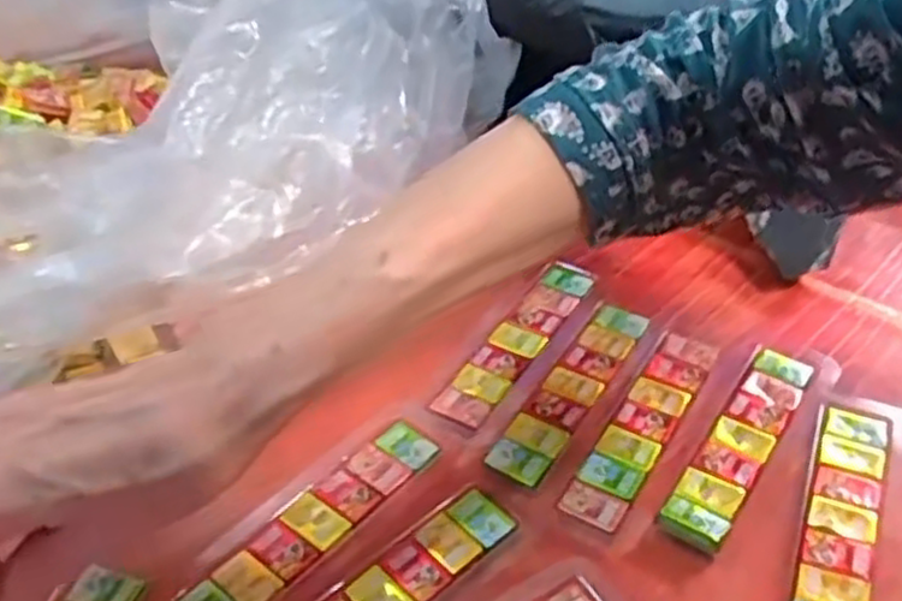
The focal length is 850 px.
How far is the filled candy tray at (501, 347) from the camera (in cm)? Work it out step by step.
Endpoints: (579, 268), (448, 422)
Real size ≈ 9.9 cm
Size in the image = √((579 − 448)² + (422 − 268)²) = 202 px
Distance = focal length × real size ÷ size in the image = 850 × 9.9 ÷ 202 = 41.7 cm
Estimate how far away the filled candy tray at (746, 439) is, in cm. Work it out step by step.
Endpoints: (791, 357), (683, 543)
Real size ≈ 9.5 cm
Size in the image = √((791 − 683)² + (543 − 357)²) = 215 px
Distance = focal length × real size ÷ size in the image = 850 × 9.5 ÷ 215 = 37.6 cm
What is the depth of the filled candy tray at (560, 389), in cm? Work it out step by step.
Endpoints: (629, 311), (505, 479)
Real size ≈ 9.7 cm
Size in the image = √((629 − 505)² + (479 − 311)²) = 209 px
Distance = focal length × real size ÷ size in the image = 850 × 9.7 ÷ 209 = 39.4 cm
